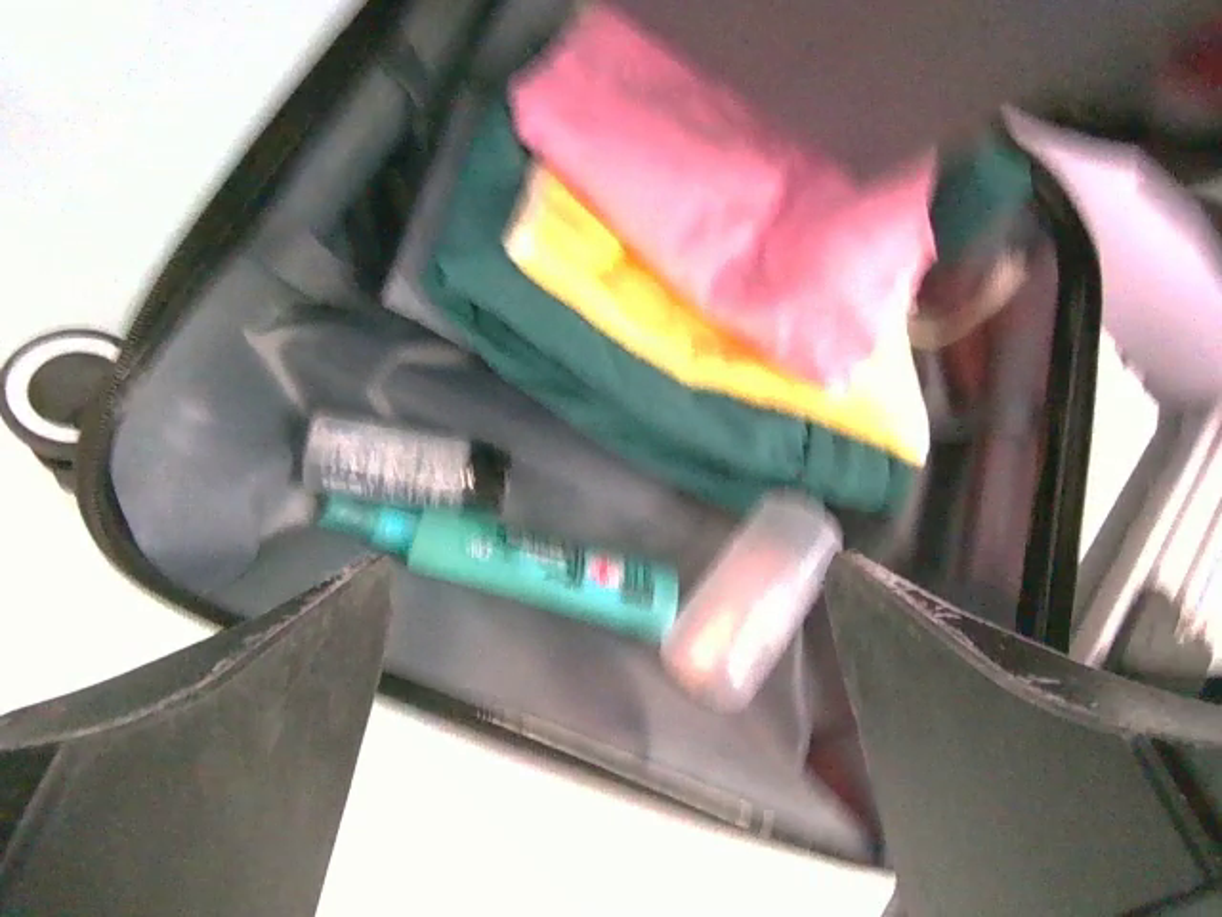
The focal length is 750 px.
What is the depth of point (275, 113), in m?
0.280
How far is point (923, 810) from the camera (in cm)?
10.4
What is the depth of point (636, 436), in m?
0.372
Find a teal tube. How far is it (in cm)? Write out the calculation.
Location: (613, 591)
Opposite edges: (324, 507), (676, 608)
Size in the image = √((676 - 324)² + (608 - 507)²) = 366 px
Actual size ≈ 17.3 cm
Depth = focal length × actual size / size in the image = 750 × 17.3 / 366 = 35.5 cm
